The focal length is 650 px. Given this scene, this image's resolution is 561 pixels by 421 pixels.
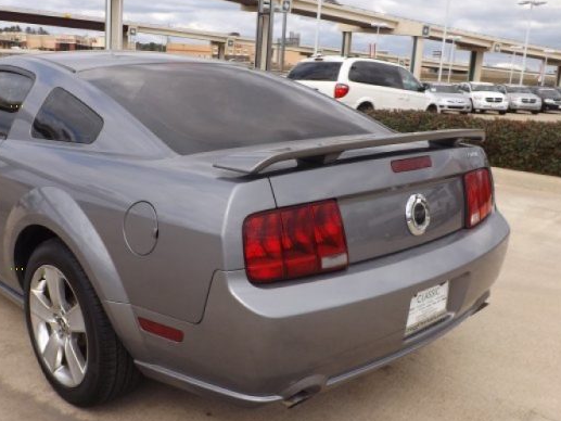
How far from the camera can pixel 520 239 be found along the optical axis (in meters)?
6.11

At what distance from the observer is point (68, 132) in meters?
2.96

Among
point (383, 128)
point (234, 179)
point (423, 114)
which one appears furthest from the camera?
point (423, 114)

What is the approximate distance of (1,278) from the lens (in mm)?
3302

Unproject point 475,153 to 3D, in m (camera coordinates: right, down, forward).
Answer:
(0.90, -0.26, 3.10)

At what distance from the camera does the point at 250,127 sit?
3.05m

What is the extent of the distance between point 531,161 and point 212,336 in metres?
7.85

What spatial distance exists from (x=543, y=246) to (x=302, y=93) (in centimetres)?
324

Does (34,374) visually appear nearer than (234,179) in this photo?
No

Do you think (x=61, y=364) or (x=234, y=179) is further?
(x=61, y=364)

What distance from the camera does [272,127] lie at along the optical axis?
312 centimetres

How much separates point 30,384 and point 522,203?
616 centimetres

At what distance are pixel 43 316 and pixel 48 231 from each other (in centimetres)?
40

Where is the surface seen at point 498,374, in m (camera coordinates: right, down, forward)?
(1.09, 0.83, 3.38)

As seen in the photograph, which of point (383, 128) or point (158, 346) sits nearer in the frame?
point (158, 346)

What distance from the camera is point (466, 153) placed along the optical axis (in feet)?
9.93

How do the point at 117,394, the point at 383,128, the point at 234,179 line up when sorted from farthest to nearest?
the point at 383,128 → the point at 117,394 → the point at 234,179

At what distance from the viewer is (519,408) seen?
3.06m

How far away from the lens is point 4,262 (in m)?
3.18

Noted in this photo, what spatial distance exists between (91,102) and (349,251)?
1.38m

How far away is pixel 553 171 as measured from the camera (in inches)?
350

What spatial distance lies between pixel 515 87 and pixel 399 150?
38137mm

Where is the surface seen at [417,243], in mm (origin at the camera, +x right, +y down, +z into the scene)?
(547, 133, 2683)
